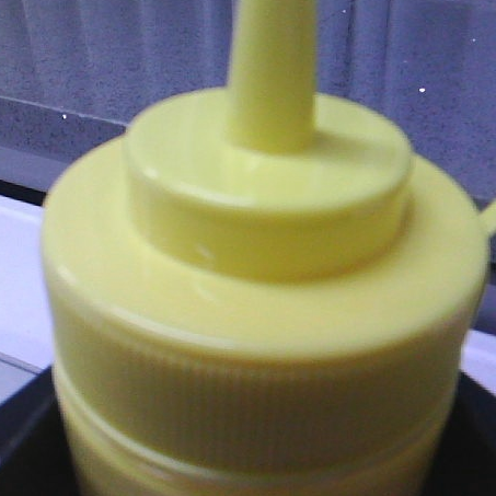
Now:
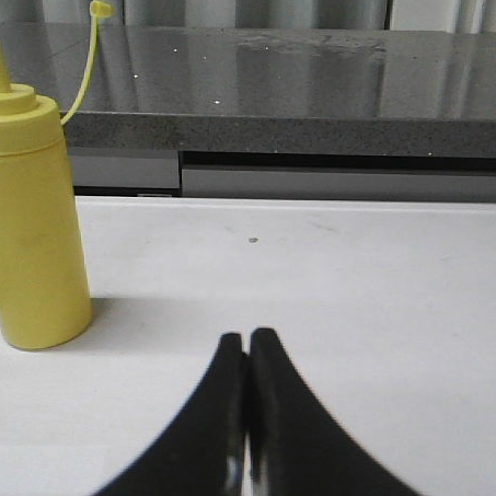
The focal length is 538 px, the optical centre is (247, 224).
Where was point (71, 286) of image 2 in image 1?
out of view
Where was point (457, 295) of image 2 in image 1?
out of view
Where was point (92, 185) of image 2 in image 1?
hidden
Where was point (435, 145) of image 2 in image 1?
out of view
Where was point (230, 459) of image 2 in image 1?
on the gripper
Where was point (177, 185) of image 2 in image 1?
hidden
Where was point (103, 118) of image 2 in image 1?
hidden
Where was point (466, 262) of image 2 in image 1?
out of view
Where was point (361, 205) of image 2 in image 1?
out of view
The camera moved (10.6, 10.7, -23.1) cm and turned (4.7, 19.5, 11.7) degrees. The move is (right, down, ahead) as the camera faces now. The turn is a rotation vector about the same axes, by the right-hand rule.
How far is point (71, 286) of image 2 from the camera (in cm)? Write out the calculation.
In image 1: out of view, so can't triangulate
Estimated depth ≈ 36.4 cm
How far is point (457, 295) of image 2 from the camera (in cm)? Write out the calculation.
In image 1: out of view, so can't triangulate
Estimated depth ≈ 43.8 cm
